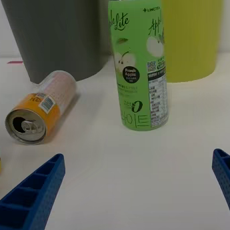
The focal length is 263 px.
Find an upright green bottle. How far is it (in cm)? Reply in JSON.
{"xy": [139, 49], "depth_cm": 28.8}
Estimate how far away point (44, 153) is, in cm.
31.1
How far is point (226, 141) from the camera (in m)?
0.30
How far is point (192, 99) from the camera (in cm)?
40.7
